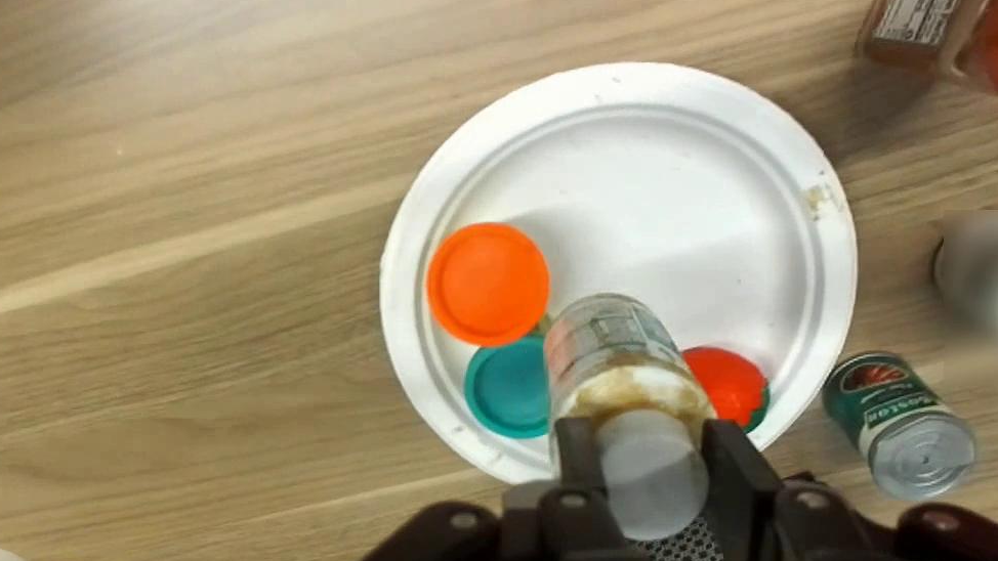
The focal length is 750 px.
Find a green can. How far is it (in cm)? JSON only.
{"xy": [901, 427], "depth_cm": 32.7}
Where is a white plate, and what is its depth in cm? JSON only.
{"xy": [673, 199], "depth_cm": 34.5}
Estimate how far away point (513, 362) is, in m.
0.33
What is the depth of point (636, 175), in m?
0.34
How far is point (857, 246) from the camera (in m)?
0.34
